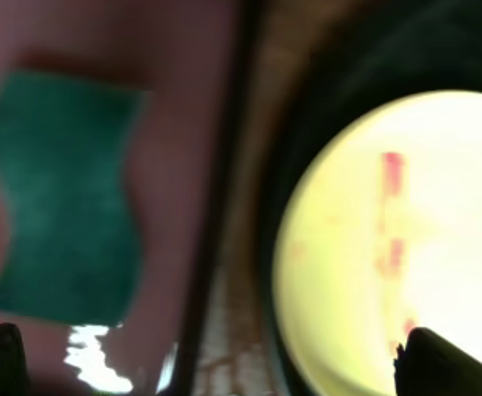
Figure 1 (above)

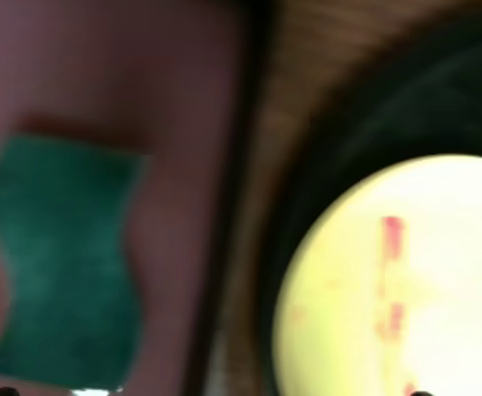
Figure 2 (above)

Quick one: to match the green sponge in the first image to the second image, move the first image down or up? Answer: Down.
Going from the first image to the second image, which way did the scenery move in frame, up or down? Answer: Down.
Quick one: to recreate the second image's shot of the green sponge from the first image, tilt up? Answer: Yes.
